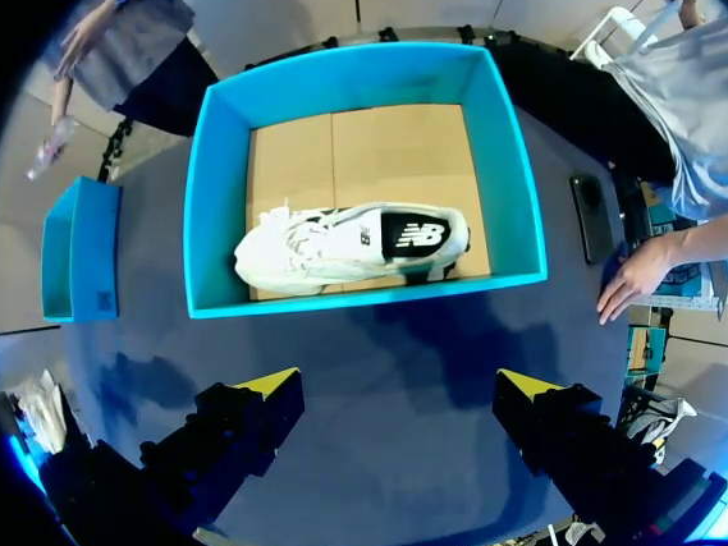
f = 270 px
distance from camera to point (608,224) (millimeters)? 330
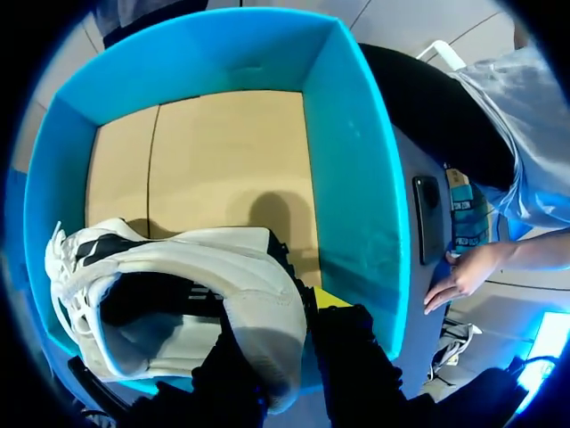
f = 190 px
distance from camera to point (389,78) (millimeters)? 214
